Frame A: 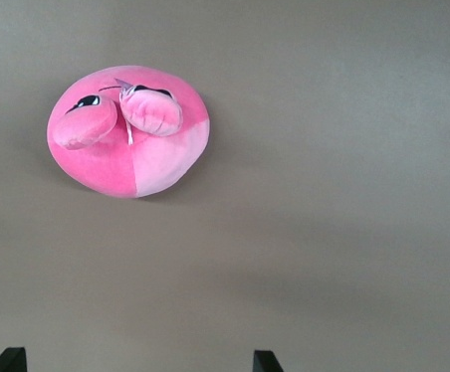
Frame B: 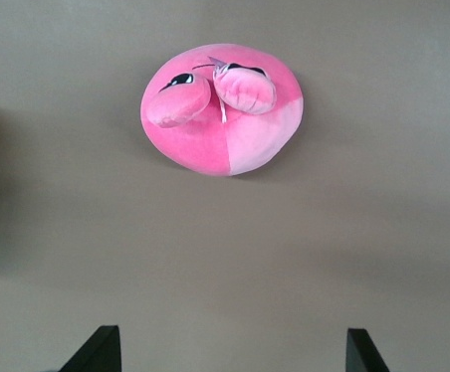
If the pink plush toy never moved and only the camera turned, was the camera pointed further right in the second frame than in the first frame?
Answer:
no
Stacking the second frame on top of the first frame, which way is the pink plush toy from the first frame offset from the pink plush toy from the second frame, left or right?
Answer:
left
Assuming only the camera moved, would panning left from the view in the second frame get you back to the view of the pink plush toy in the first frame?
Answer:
no
